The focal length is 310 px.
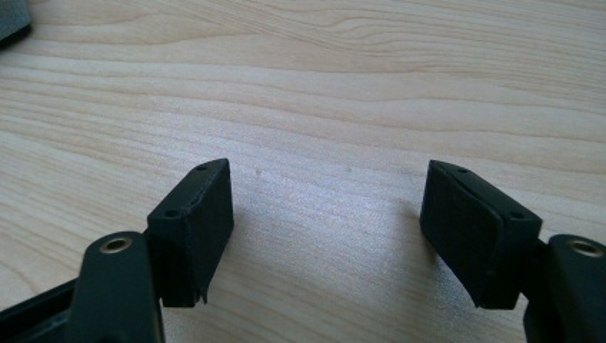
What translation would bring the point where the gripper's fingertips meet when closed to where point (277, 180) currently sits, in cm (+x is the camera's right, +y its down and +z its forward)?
(-1.8, -0.3, 0.0)

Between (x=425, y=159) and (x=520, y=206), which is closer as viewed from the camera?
(x=520, y=206)

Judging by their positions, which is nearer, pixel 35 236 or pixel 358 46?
pixel 35 236

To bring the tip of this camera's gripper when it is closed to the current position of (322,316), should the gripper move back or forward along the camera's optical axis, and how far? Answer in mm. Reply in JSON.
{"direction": "back", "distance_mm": 21}

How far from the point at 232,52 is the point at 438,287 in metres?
0.128

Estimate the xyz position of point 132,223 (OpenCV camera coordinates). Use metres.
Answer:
(-0.058, 0.018, 0.105)

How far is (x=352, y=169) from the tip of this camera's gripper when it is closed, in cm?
1.2

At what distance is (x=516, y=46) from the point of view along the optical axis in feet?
0.485

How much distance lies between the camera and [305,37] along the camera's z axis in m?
0.150

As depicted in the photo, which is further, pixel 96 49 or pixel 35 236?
pixel 96 49

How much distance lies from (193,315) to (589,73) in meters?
0.189

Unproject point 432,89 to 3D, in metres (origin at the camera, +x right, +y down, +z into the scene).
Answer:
(0.056, -0.036, 0.134)

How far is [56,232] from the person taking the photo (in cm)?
10.3

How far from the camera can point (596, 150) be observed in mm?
119

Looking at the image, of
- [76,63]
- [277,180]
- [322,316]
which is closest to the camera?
[322,316]

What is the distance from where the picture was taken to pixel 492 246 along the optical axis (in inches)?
2.52

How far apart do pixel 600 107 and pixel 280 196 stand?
5.47 inches

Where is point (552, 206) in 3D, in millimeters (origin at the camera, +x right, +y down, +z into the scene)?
(88, 12, 108)

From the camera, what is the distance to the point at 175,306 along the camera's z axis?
67mm

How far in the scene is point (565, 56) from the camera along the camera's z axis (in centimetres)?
14.5

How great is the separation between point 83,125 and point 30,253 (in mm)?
52

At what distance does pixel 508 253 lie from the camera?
63 mm

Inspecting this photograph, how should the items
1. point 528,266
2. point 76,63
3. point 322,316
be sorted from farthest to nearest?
point 76,63, point 322,316, point 528,266

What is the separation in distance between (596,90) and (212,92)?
0.546 feet

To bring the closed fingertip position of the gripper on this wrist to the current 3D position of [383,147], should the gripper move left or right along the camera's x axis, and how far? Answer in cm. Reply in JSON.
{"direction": "right", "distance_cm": 2.2}

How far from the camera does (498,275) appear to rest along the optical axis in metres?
0.065
